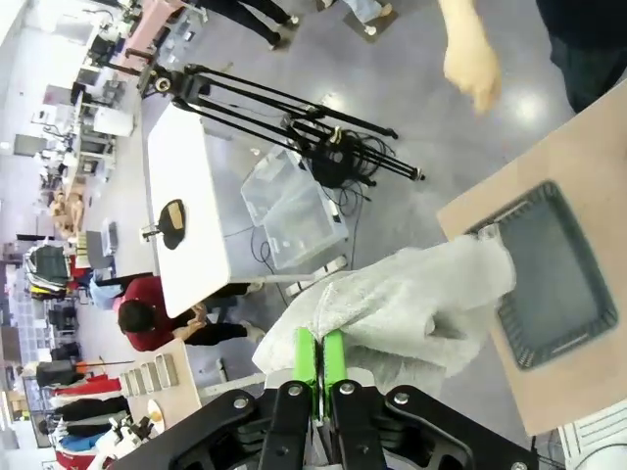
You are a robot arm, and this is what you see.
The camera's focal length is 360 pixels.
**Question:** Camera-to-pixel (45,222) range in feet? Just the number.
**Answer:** 18.9

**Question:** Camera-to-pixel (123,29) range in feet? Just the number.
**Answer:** 11.7

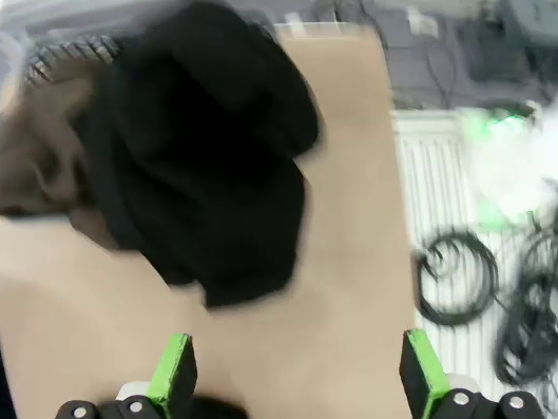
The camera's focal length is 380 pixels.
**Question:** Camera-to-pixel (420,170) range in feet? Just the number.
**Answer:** 2.1

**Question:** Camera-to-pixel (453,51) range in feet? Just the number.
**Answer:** 5.0

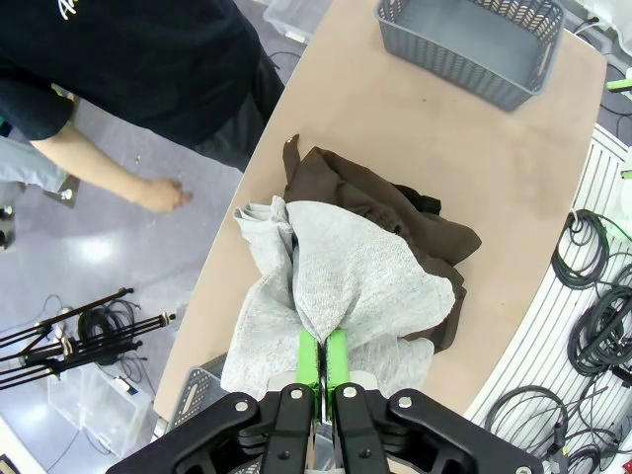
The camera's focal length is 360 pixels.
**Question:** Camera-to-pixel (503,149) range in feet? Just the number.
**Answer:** 1.9

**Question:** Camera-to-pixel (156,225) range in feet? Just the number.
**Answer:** 5.6

